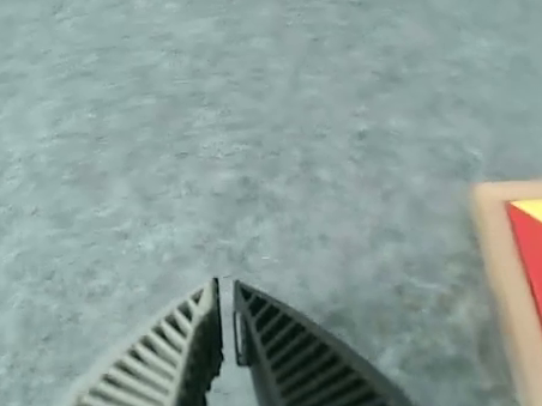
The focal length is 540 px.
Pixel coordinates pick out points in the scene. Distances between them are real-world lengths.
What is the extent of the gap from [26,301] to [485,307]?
172mm

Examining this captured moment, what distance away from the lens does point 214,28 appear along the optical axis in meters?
0.309

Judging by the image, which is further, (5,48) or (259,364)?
(5,48)

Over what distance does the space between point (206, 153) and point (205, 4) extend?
0.390 ft

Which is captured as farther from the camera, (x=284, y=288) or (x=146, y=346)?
(x=284, y=288)

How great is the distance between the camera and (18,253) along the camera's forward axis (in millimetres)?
225

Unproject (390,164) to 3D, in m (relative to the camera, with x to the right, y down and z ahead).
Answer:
(0.052, -0.017, 0.237)

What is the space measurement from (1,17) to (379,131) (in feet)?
0.793

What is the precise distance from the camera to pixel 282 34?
0.299 metres

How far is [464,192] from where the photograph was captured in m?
0.225

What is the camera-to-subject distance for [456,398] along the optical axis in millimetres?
175

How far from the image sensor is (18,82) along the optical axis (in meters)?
0.295

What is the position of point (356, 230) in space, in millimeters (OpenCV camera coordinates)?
(35, 11, 218)

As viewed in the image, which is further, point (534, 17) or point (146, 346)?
point (534, 17)

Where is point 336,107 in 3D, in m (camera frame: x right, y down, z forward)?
(0.031, -0.046, 0.261)

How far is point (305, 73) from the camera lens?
10.96 inches

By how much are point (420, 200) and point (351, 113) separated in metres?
0.059

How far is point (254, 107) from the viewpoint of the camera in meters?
0.267

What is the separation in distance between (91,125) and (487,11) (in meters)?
0.217

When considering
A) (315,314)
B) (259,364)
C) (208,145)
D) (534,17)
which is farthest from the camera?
(534,17)

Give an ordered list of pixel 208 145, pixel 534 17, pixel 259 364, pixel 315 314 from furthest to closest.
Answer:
pixel 534 17
pixel 208 145
pixel 315 314
pixel 259 364

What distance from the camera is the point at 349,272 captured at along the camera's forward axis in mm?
207

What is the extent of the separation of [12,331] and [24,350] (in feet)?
0.033
